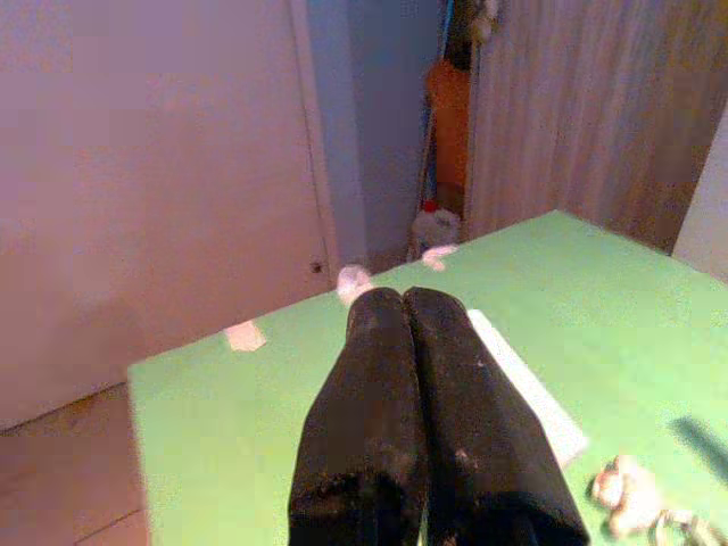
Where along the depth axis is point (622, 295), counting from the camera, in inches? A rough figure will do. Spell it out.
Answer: Nineteen inches.
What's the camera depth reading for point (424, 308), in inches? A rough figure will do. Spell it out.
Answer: Three inches.
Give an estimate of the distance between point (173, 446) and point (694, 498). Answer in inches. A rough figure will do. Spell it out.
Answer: Fifteen inches.
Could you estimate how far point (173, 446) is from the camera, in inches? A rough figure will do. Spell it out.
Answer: Fifteen inches.
